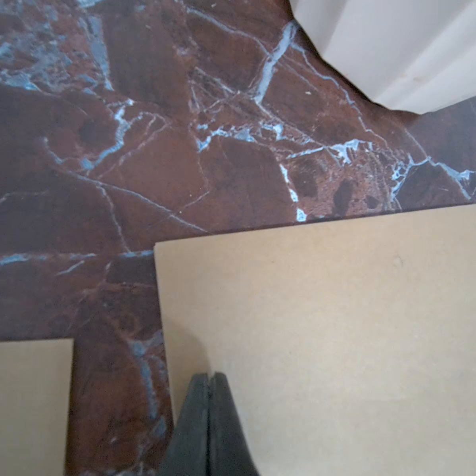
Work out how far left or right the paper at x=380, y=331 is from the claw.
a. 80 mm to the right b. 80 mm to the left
a. 80 mm to the right
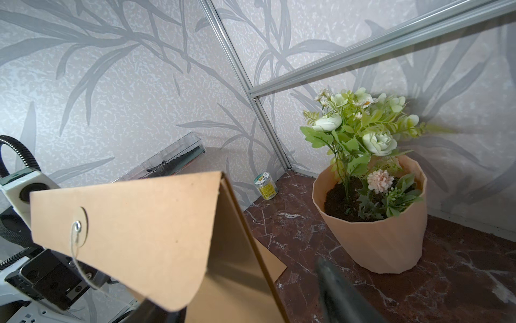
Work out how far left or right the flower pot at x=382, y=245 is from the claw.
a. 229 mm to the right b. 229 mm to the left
a. 229 mm to the right
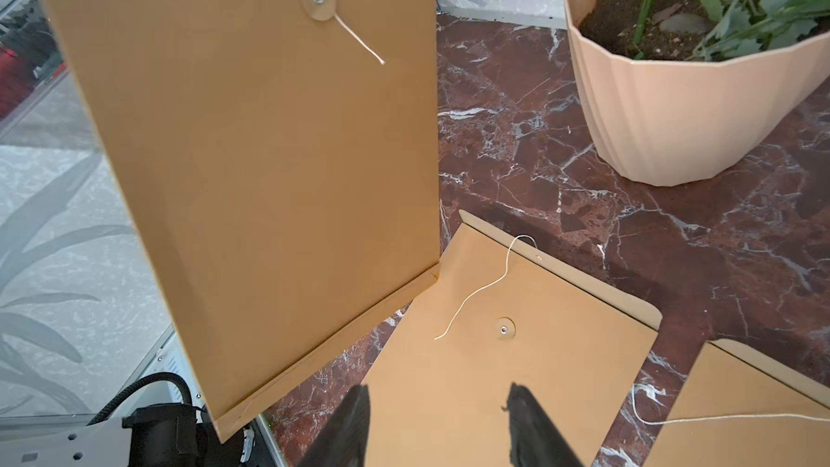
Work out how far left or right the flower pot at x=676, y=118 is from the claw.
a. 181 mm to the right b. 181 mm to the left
a. 181 mm to the right
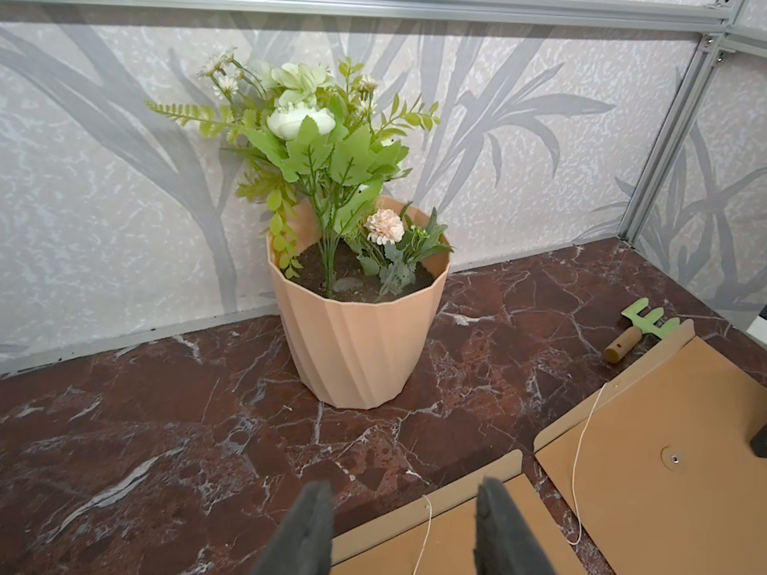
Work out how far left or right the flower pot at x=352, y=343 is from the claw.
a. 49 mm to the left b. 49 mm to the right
a. 49 mm to the left
